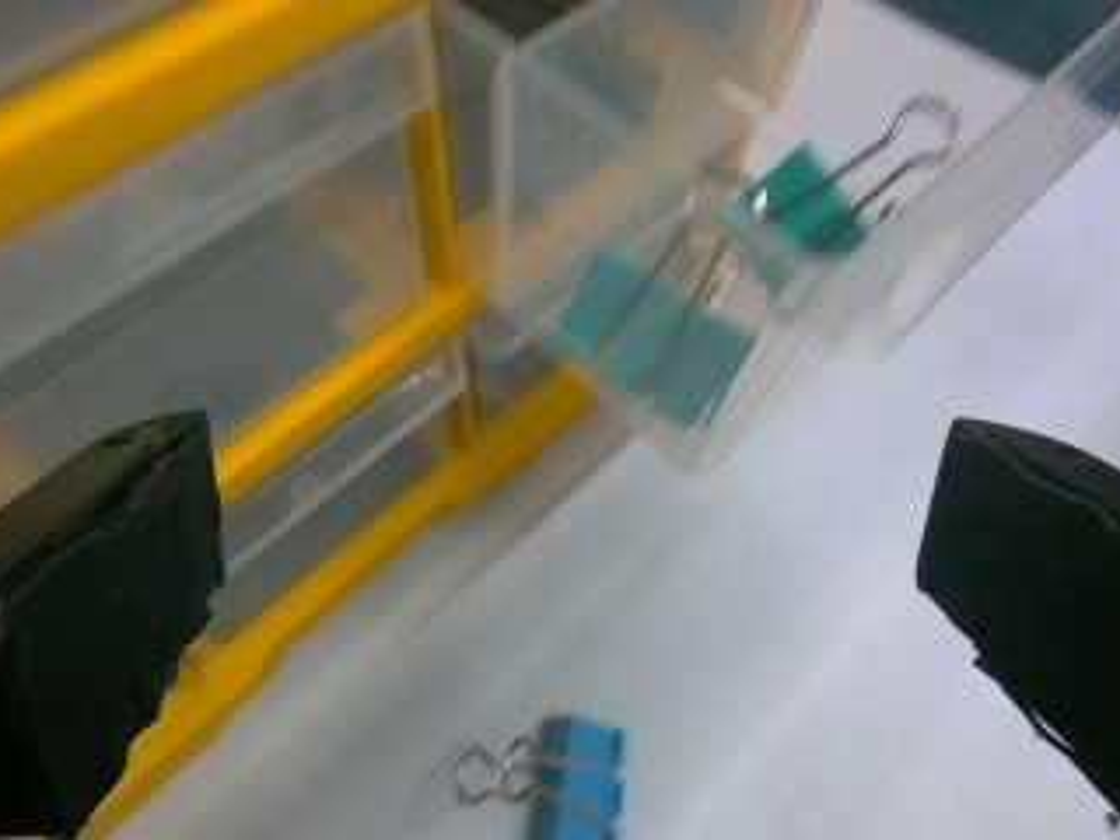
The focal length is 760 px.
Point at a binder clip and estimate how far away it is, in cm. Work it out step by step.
Position in the image: (554, 775)
Opposite edges: (453, 777), (621, 777)
Apparent span = 621 - 453 = 168 px
Physical span ~ 5.6 cm
Distance from the camera = focal length * physical span / apparent span = 760 * 5.6 / 168 = 25.3 cm
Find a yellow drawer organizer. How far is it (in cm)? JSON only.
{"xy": [225, 148], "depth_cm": 11.9}
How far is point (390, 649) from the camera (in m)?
0.275
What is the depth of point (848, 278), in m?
0.106
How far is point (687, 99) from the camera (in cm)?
18.9
